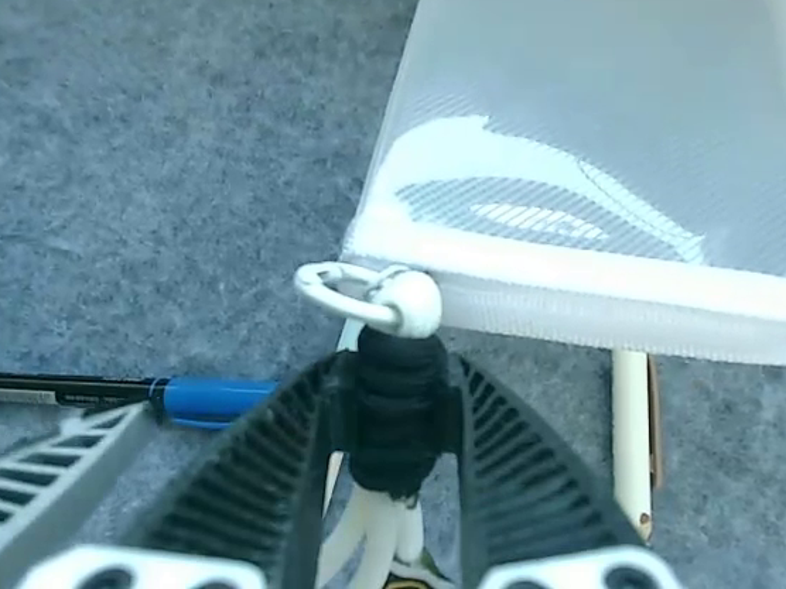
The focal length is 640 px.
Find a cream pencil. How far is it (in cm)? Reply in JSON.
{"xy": [631, 441], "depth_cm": 19.2}
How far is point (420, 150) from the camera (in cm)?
16.1
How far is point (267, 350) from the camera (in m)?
0.224
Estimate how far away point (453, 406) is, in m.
0.114
